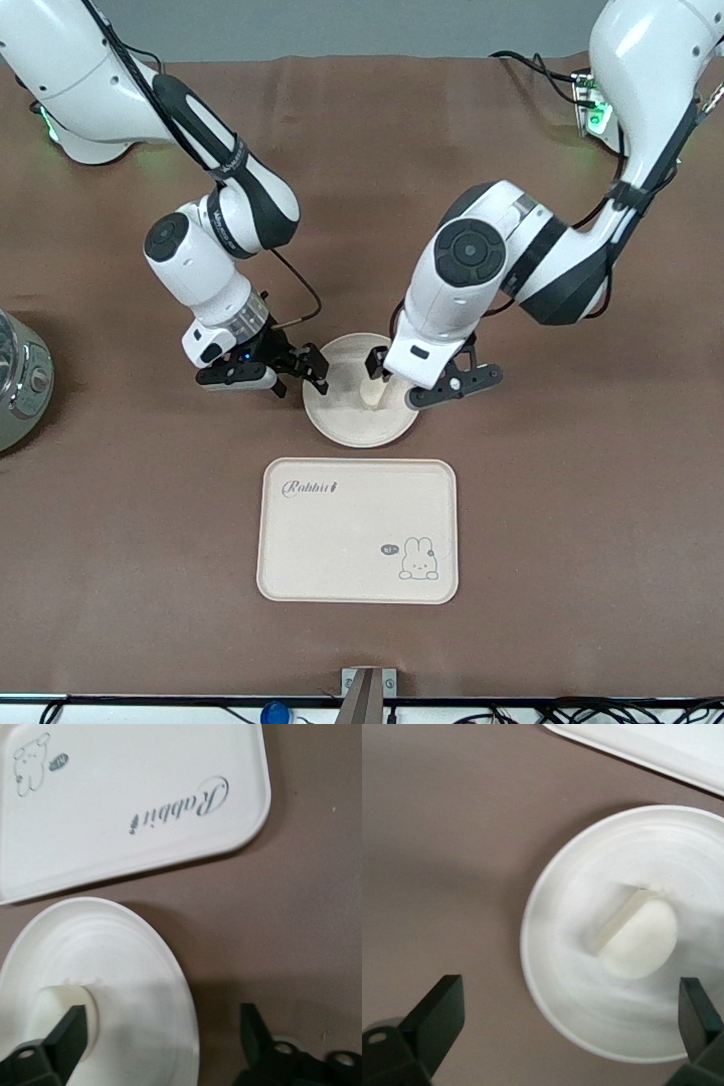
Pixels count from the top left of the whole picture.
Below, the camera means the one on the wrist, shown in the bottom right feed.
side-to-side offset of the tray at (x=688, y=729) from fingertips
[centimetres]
7.7 centimetres to the right
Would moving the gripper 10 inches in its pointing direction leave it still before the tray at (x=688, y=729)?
no
